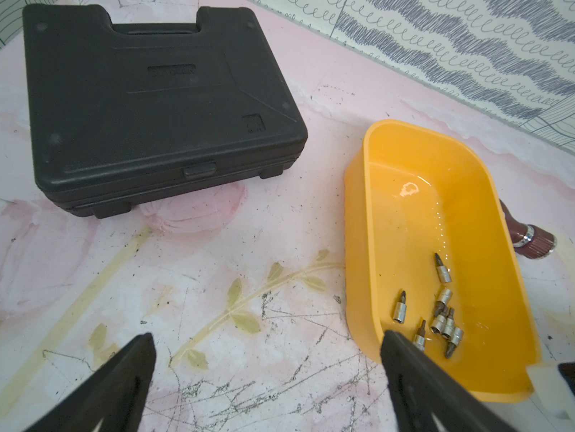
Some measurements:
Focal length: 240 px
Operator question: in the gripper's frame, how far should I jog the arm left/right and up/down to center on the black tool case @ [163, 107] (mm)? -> left 91 millimeters, up 68 millimeters
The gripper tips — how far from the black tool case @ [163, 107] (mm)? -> ~200 millimeters
